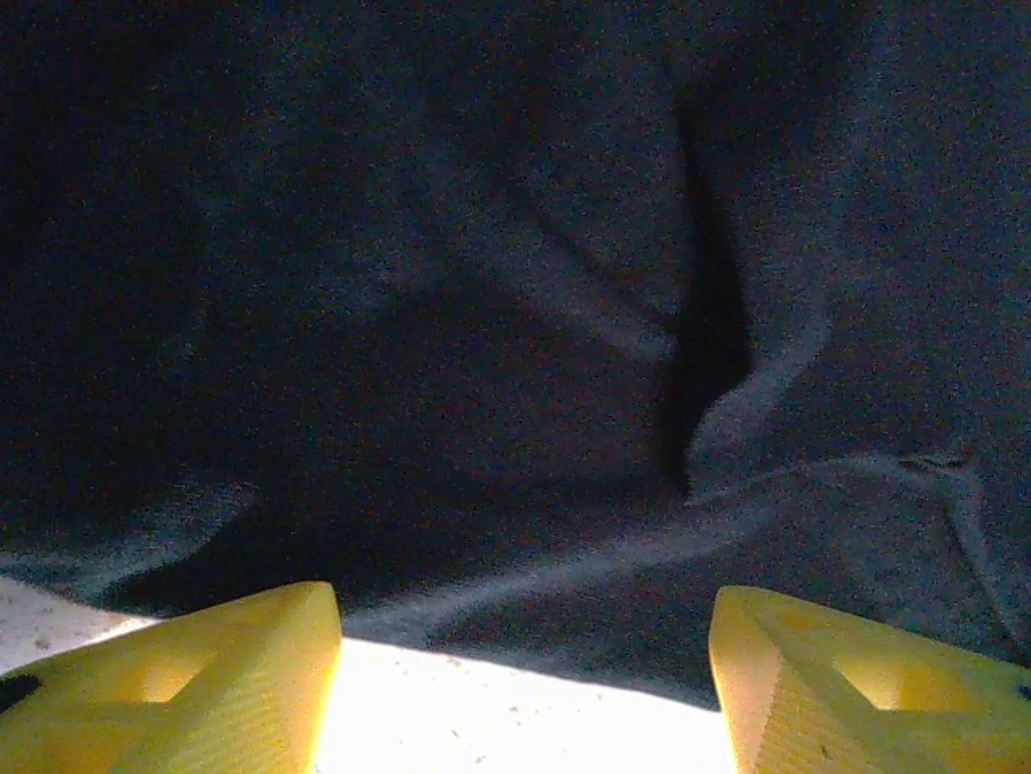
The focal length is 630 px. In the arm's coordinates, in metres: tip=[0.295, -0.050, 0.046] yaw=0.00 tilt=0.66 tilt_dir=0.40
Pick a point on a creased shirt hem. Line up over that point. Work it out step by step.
Creased shirt hem: pixel (532, 597)
Going straight down, the gripper lands at: (424, 533)
Offset right in the image ≈ 0.026 m
Offset up in the image ≈ -0.024 m
Image right, in the arm's axes = (cos(yaw), sin(yaw)) = (cos(0.00), sin(0.00)) = (1.000, 0.000)
Image up, in the arm's axes = (-sin(yaw), cos(yaw)) = (0.000, 1.000)
Move = offset right · image right + offset up · image up = 0.026 · (1.000, 0.000) + (-0.024) · (0.000, 1.000) = (0.026, -0.024) m
Target = tip + move = (0.295, -0.050) + (0.026, -0.024) = (0.321, -0.074) m
Length of the move = √(0.026² + (-0.024)²) = 0.035 m
Lined up already (within 0.02 m)? 0.035 ≥ 0.02, so no
